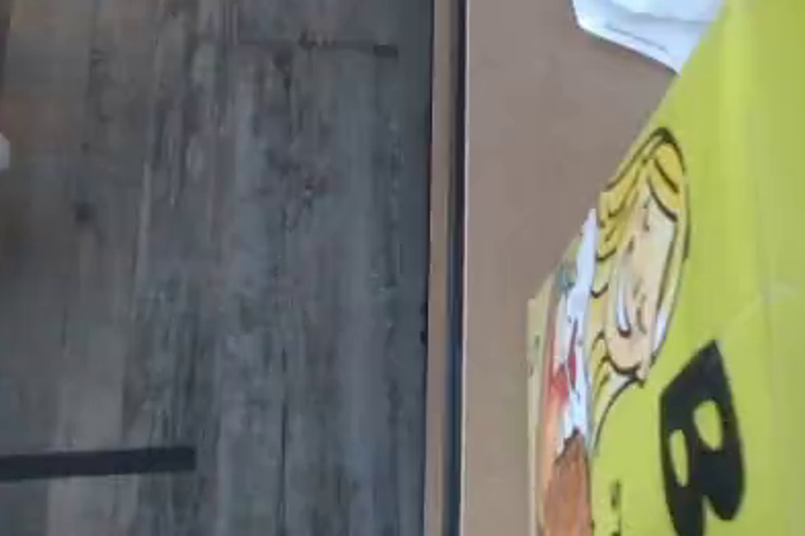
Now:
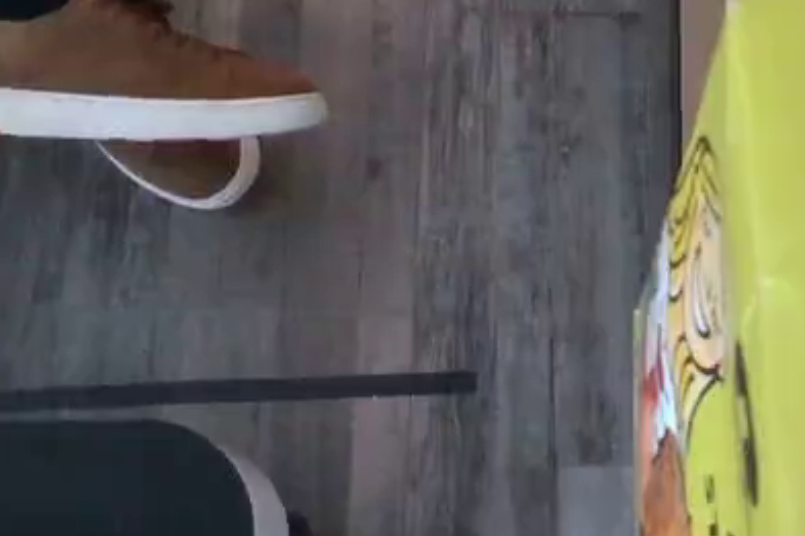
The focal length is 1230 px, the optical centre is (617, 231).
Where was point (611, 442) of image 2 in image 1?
[349, 521]
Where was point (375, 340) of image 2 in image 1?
[78, 411]
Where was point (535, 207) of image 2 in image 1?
[272, 258]
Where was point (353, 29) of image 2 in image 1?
[66, 58]
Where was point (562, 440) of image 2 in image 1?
[292, 521]
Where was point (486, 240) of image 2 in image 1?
[213, 295]
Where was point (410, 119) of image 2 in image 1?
[130, 160]
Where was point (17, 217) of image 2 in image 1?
out of view
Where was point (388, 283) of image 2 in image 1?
[96, 345]
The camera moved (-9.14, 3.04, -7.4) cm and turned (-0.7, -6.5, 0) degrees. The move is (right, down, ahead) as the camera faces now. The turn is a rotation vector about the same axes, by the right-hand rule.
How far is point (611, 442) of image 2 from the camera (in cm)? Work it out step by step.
Same point in image 1: (349, 521)
Lens distortion: small
With the camera's turn undone = (349, 521) rotated by (0.7, 6.5, 0) degrees = (493, 500)
Disparity in x = 493 − 611 = -118 px
Pixels from centre = 493 − 617 = -124 px
Depth = (focal length × move right − pixels from centre × move ahead) ÷ disparity = (1230 × (-9.14) − (-124) × (-7.4)) ÷ (-118) = (-11242.2 − 917.6) ÷ (-118) = -12159.8 ÷ (-118) = 103.0 cm
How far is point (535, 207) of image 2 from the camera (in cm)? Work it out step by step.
Same point in image 1: (272, 258)
Lens distortion: small
With the camera's turn undone = (272, 258) rotated by (0.7, 6.5, 0) degrees = (419, 242)
Disparity in x = 419 − 535 = -116 px
Pixels from centre = 419 − 617 = -198 px
Depth = (focal length × move right − pixels from centre × move ahead) ÷ disparity = (1230 × (-9.14) − (-198) × (-7.4)) ÷ (-116) = (-11242.2 − 1465.2) ÷ (-116) = -12707.4 ÷ (-116) = 109.5 cm
